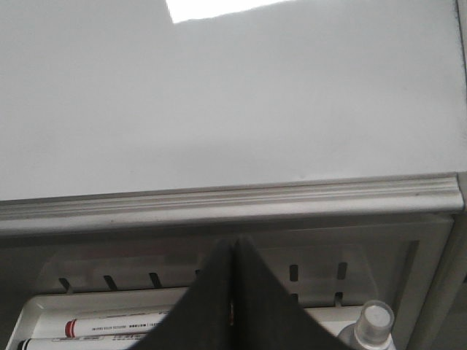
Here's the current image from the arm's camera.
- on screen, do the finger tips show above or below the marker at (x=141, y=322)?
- above
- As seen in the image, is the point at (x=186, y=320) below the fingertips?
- yes
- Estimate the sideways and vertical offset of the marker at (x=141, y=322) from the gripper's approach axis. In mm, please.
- left 79 mm / down 162 mm
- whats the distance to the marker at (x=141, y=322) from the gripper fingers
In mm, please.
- ~231 mm
